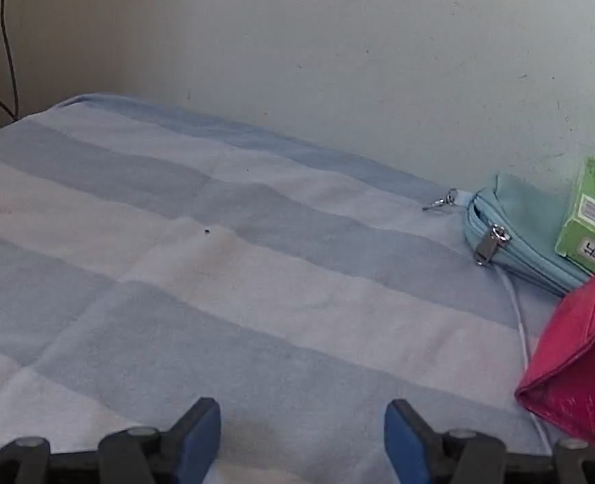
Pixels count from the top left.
Pixel (12, 437) closer than pixel (229, 362)? Return a boolean.
True
Pixel (248, 183) closer than pixel (37, 53)? Return a boolean.
True
Pixel (470, 130) closer than pixel (580, 186)? Return a boolean.
False
Find the depth of pixel (25, 150).
The camera sees pixel (25, 150) at a depth of 30.2 cm.
Measure how far pixel (229, 362) and pixel (37, 53) are from each other.
The actual distance between pixel (229, 362) and pixel (37, 53) is close to 40.7 cm.
